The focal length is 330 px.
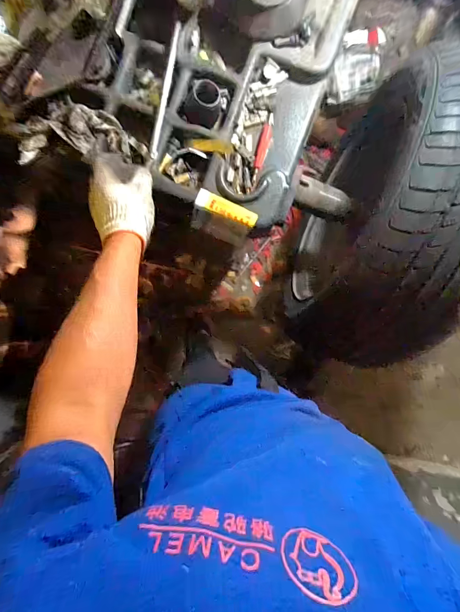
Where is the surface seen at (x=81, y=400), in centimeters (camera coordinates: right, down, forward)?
(-14.6, 9.3, 32.2)

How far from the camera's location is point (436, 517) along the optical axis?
1.101 meters

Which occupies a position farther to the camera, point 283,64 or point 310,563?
point 283,64

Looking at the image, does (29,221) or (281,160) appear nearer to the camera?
(281,160)

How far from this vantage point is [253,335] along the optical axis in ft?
4.476

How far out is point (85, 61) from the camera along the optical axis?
49.3cm

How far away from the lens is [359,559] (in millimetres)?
337

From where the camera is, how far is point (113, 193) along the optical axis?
0.419 metres

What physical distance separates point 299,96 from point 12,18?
0.467 metres

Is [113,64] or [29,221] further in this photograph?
[29,221]

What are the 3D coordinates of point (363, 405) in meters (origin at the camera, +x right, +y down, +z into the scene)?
(0.543, 0.405, 1.334)

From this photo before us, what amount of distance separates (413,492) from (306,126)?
1264mm

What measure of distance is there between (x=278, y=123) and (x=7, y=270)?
93.8cm

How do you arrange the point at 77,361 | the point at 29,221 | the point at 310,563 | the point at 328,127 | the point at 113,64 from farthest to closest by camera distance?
the point at 328,127
the point at 29,221
the point at 113,64
the point at 77,361
the point at 310,563

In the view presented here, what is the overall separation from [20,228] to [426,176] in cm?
113.2

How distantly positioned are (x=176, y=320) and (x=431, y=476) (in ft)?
3.579

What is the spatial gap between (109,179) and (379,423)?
1.314 metres

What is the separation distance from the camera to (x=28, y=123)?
50.6 cm

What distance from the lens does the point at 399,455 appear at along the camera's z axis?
126.0 cm

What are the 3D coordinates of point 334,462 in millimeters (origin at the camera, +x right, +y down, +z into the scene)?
(130, 194, 407)

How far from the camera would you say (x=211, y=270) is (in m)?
1.351

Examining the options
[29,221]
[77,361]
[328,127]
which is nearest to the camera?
[77,361]

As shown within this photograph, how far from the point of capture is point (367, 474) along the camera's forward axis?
388 mm
